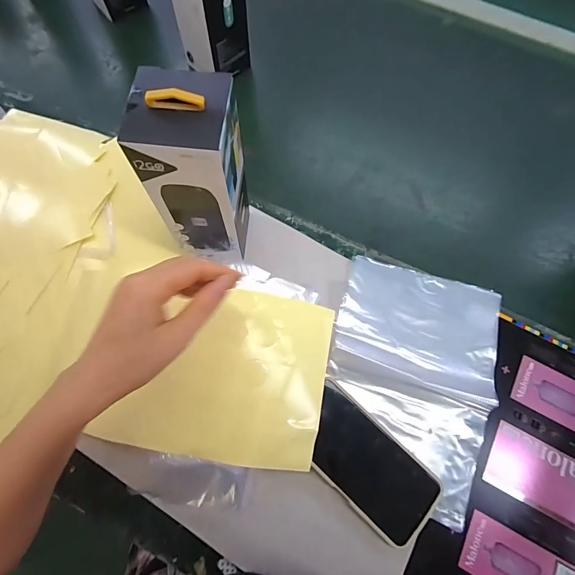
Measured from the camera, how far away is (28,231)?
0.446 metres

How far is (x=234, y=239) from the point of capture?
371 mm

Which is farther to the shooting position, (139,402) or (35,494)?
(139,402)

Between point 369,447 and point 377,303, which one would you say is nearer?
point 369,447

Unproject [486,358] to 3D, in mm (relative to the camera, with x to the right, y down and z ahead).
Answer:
(233, 83, 393)

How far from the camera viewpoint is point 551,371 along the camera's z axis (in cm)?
39.3

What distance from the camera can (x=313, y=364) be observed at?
36.1cm

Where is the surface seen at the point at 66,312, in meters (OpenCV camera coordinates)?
(-0.261, 0.030, 0.398)

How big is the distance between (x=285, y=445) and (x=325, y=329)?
4.94 inches

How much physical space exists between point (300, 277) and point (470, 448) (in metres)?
0.269

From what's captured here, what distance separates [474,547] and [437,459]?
8.5cm

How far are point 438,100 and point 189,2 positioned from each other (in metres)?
0.406

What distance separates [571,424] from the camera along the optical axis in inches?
14.81

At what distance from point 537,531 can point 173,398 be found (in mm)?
395

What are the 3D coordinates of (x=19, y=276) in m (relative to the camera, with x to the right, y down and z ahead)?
(-0.321, -0.013, 0.402)

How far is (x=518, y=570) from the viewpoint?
13.09 inches

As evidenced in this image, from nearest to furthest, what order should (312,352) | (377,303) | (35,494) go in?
(35,494), (312,352), (377,303)

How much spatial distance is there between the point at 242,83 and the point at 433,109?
0.321m

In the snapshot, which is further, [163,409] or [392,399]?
[392,399]

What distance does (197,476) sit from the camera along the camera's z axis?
0.318 m

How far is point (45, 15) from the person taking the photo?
2.089 ft

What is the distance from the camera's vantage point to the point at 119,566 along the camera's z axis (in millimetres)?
441

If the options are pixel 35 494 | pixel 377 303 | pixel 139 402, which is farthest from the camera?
pixel 377 303
